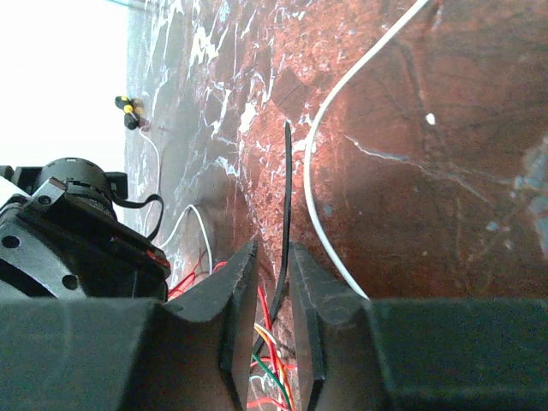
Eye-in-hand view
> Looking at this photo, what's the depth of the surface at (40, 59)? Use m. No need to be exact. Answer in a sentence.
The camera is separated from the surface at (40, 59) by 0.66 m.
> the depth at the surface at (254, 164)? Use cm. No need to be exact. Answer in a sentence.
The range from the camera to the surface at (254, 164) is 19 cm.
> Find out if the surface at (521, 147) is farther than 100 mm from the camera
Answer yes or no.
no
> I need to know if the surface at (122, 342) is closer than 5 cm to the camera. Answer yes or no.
yes
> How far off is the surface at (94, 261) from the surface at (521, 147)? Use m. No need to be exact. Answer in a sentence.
The estimated distance from the surface at (94, 261) to the surface at (521, 147) is 0.20 m.
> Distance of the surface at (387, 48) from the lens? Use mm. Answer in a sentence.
The depth of the surface at (387, 48) is 112 mm.
